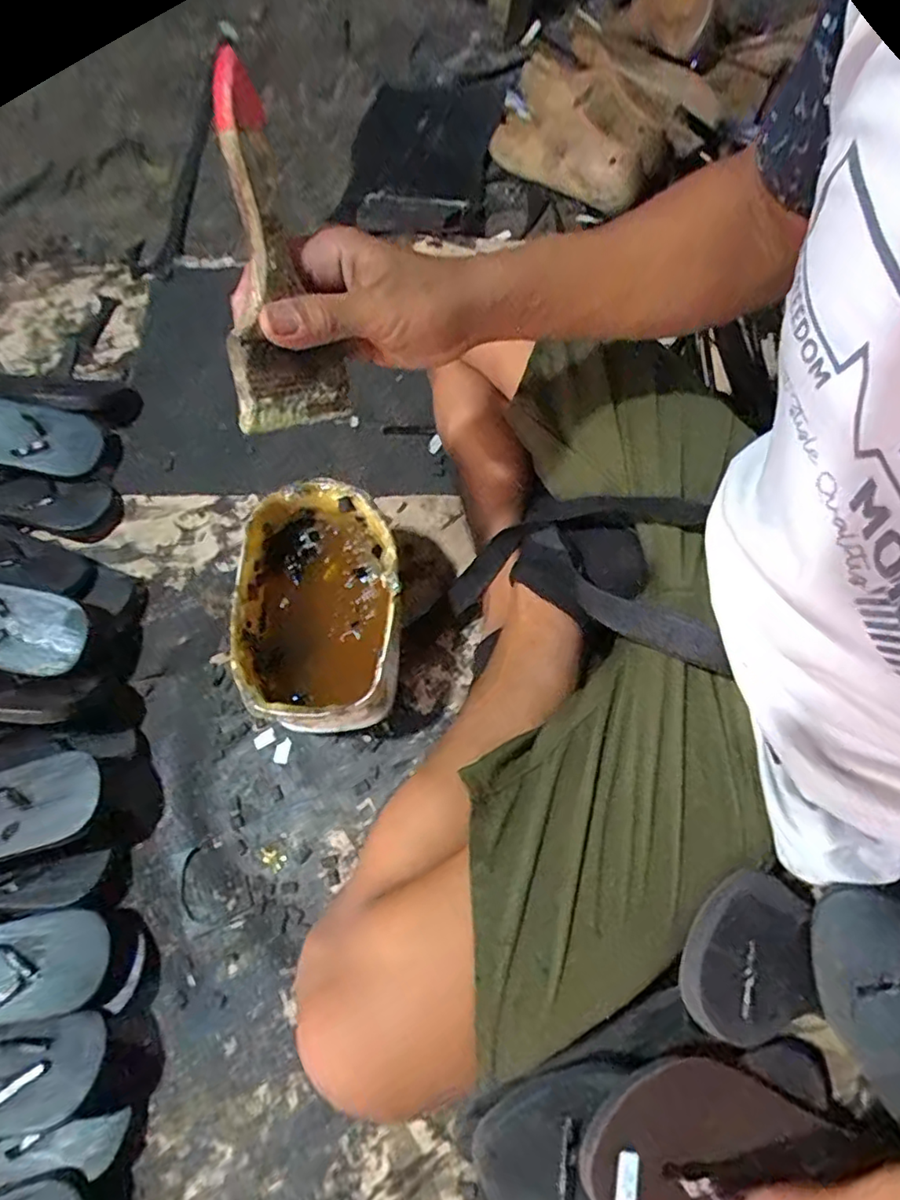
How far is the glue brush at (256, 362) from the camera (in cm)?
31.0
